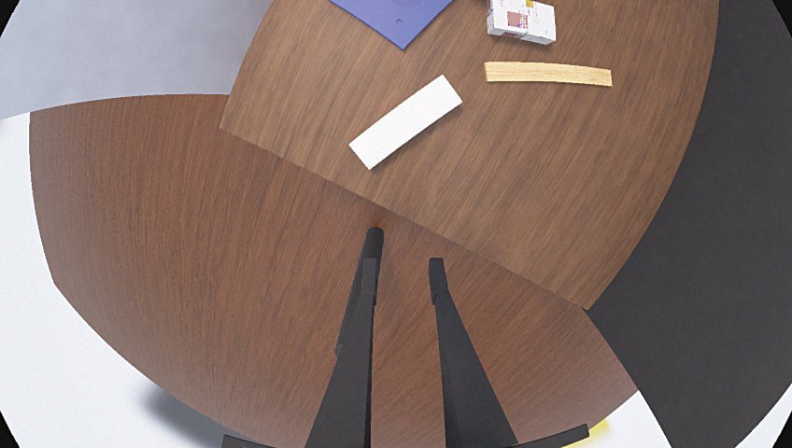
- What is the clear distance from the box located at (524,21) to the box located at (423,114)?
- 4.9 in
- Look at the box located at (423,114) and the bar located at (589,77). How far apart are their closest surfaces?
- 2.6 in
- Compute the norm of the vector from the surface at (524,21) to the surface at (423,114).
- 9.8 in
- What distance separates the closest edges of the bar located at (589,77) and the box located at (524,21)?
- 1.5 in
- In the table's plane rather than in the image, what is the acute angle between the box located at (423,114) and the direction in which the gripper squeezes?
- 38°
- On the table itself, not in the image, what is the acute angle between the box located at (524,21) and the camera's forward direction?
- 87°
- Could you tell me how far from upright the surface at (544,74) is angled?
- 90°
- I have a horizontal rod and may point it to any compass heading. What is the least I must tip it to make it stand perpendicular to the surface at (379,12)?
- 90°
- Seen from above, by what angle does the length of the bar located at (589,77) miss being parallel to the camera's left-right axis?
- 9°
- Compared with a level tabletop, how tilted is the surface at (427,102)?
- 0°
